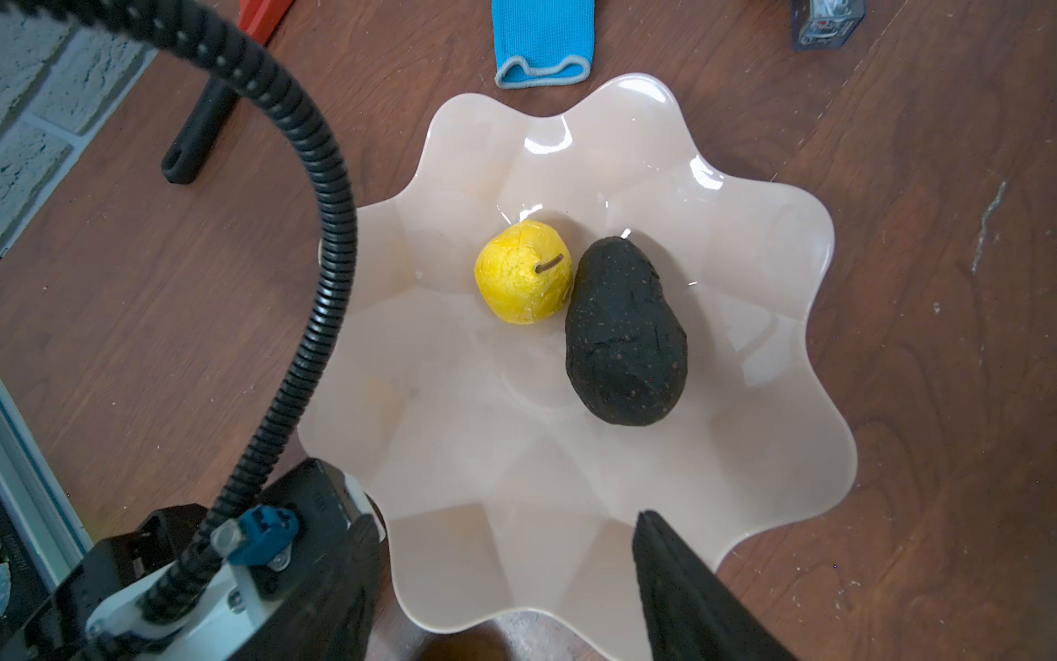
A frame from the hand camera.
distance from camera to the small fruit at (523, 269)?
7.5 in

need width of the small fruit at (523, 269)
2.0 in

distance from camera to the fruit bowl?
8.0 in

Is the avocado small enough across to fit a 0.9 in opening?
no

